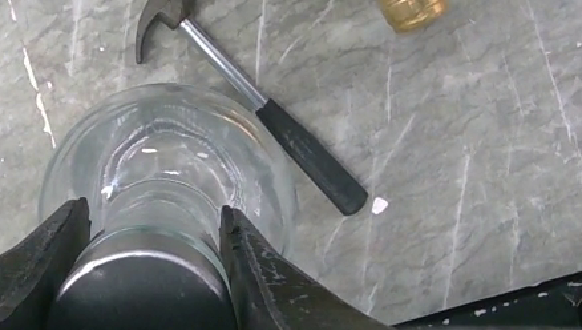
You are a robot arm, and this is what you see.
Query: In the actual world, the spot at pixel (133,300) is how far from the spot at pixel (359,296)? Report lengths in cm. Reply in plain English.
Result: The distance from the spot at pixel (133,300) to the spot at pixel (359,296) is 27.7 cm.
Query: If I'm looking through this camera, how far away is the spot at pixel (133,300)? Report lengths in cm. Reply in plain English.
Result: Seen from the camera, the spot at pixel (133,300) lies at a depth of 9.3 cm.
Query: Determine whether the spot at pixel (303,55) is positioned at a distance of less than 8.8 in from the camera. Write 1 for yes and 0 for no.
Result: 0
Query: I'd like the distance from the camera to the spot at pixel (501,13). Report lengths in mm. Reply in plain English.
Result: Along the camera's viewing axis, the spot at pixel (501,13) is 350 mm out.
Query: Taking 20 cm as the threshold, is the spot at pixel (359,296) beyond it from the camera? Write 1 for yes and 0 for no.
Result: 1
